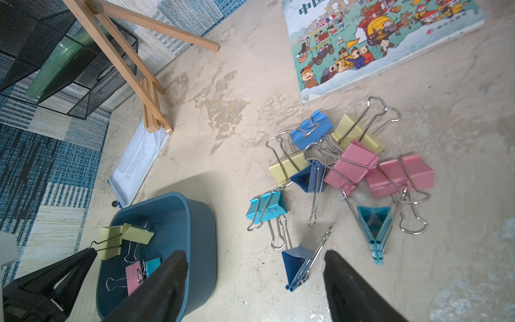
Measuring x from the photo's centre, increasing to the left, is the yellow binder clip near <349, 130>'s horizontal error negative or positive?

negative

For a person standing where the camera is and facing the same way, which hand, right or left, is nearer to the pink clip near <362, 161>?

right

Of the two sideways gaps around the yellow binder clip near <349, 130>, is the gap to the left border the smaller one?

no

